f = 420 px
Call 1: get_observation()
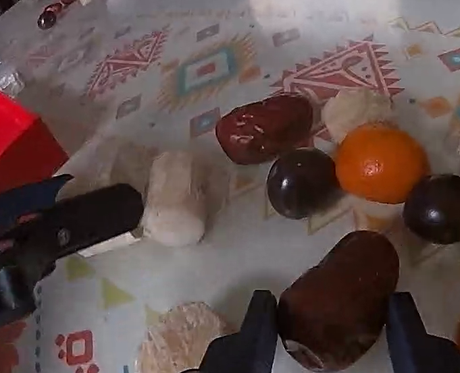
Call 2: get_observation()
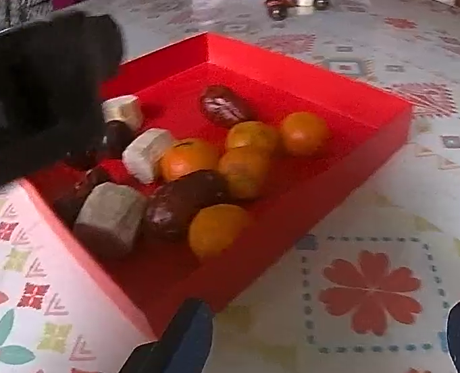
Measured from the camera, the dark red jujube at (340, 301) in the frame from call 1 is 4.2 inches away.
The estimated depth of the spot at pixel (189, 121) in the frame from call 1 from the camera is 9.1 inches.
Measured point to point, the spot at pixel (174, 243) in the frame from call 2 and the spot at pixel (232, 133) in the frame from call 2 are 3.2 inches apart.
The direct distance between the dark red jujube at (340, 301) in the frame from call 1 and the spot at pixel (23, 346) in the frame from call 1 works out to 6.0 inches.
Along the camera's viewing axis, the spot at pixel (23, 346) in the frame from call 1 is 6.7 inches out.
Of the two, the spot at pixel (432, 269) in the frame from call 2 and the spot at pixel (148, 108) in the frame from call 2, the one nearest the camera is the spot at pixel (432, 269) in the frame from call 2.
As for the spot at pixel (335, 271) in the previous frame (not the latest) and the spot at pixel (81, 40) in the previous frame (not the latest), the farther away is the spot at pixel (81, 40) in the previous frame (not the latest).
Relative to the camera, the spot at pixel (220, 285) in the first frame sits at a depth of 6.1 inches.
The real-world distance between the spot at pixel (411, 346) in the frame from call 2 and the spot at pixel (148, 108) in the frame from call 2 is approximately 11.0 inches.
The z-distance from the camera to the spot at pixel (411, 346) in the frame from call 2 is 6.6 inches.
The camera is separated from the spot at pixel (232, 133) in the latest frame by 10.5 inches.
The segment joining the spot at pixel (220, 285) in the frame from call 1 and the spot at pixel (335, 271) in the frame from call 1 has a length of 2.2 inches.
